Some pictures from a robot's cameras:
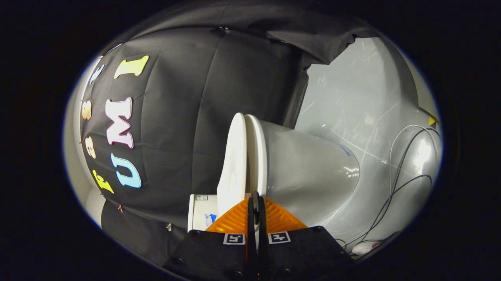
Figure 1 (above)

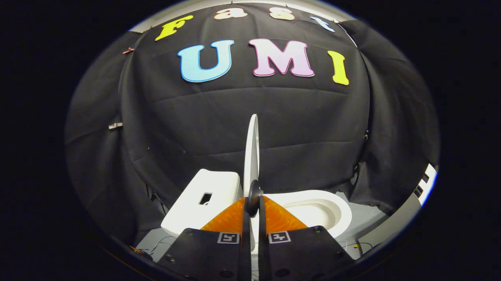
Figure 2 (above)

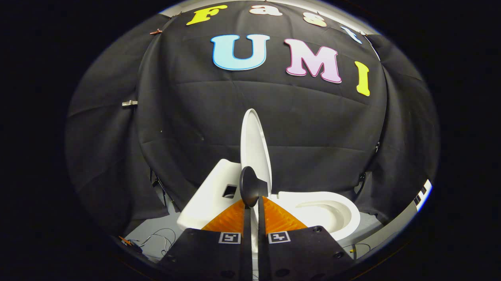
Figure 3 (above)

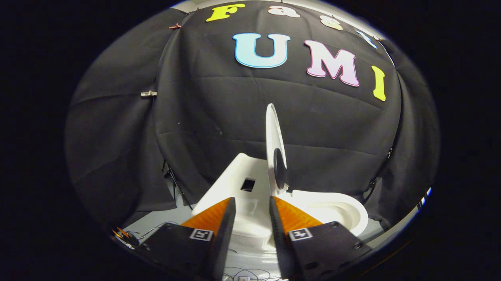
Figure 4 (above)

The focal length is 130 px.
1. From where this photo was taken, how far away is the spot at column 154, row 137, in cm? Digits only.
74.7
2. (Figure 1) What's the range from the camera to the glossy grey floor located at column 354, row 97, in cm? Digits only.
35.4
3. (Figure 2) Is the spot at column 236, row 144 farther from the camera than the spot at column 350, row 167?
No
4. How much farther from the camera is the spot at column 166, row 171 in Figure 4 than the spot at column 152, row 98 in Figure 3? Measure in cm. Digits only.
38.9
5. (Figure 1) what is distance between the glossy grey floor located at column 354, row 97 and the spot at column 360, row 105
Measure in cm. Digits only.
5.5
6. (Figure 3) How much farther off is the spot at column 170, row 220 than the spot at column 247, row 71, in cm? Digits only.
40.2
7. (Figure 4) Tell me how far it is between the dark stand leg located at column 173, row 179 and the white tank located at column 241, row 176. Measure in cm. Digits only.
92.3
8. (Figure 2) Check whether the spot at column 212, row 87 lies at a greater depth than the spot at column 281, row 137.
No
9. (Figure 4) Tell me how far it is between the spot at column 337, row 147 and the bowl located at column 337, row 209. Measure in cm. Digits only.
42.8
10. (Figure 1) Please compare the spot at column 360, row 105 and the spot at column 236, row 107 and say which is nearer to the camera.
spot at column 360, row 105
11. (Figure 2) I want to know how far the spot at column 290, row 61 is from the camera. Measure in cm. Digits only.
58.8
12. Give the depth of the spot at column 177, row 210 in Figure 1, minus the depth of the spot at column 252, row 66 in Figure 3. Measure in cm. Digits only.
22.6
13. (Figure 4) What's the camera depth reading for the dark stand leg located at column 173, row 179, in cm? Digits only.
96.0
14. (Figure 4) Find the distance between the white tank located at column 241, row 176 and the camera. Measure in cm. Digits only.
36.6
